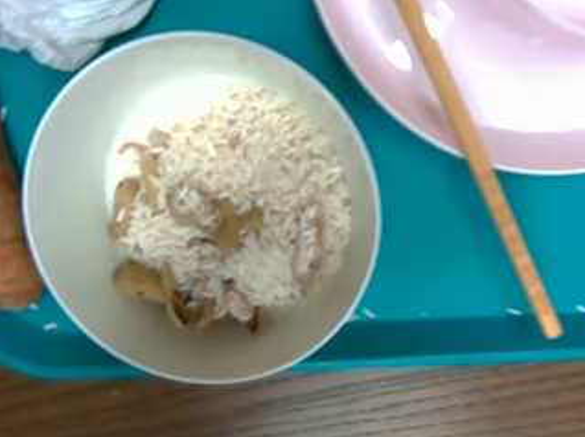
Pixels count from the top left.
Operator: Would you mind estimating how wide the white bowl at (170, 72) is in m? Format: JSON
Robot: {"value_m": 0.12}
Operator: How far is the pinkish plate at (582, 101) from the white bowl at (170, 72) in m? Format: JSON
Robot: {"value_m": 0.15}
